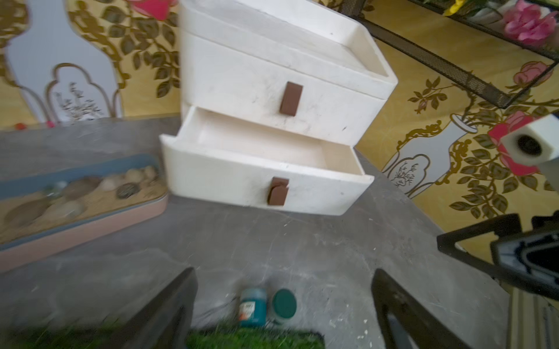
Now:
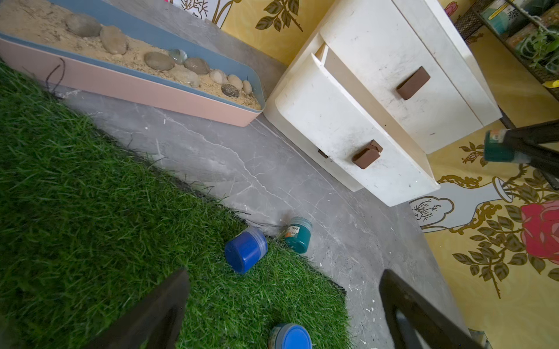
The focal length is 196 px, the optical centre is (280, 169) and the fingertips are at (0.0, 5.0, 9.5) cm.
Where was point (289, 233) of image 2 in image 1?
[243, 315]
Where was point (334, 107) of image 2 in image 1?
[214, 169]
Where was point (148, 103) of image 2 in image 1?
[31, 260]
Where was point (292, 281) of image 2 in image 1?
out of view
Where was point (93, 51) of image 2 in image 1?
out of view
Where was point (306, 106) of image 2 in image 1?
[191, 181]
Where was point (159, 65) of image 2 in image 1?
[24, 219]
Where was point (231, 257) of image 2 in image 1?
out of view
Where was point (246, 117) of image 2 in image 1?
[154, 208]
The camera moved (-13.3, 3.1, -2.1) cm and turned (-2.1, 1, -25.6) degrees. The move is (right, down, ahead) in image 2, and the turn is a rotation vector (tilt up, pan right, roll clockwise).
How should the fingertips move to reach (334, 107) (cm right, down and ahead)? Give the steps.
In image 1: (214, 169)
Lens distortion: small
Without the rotation = (214, 169) rotated by (2.1, -1, 25.6) degrees = (218, 132)
Shift in x = 218 - 334 = -116 px
Pixels from centre = 218 - 280 = -62 px
Depth = (focal length · move right - pixels from centre · move ahead) / shift = (196 · (-13.3) - (-62) · (-2.1)) / (-116) = (-2606.8 - 130.2) / (-116) = -2737 / (-116) = 23.6 cm
Right of the camera ≈ 6.5 cm
Down from the camera ≈ -7.0 cm
Offset = (right, down, depth) - fingertips = (6.5, -7.0, 23.6) - (0.0, 5.0, 9.5) = (6.5, -12.0, 14.1) cm
If I closed now, would that point be between the fingertips? no
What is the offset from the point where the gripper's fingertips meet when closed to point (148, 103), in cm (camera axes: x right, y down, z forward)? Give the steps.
In image 1: (31, 260)
Lens distortion: small
Without the rotation = (31, 260) rotated by (2.1, -1, 25.6) degrees = (10, 135)
Shift in x = 10 - 148 = -138 px
Pixels from centre = 10 - 280 = -270 px
Depth = (focal length · move right - pixels from centre · move ahead) / shift = (196 · (-13.3) - (-270) · (-2.1)) / (-138) = (-2606.8 - 567) / (-138) = -3173.8 / (-138) = 23.0 cm
Right of the camera ≈ -15.7 cm
Down from the camera ≈ -7.3 cm
Offset = (right, down, depth) - fingertips = (-15.7, -7.3, 23.0) - (0.0, 5.0, 9.5) = (-15.7, -12.3, 13.5) cm
If I closed now, would that point be between the fingertips? no
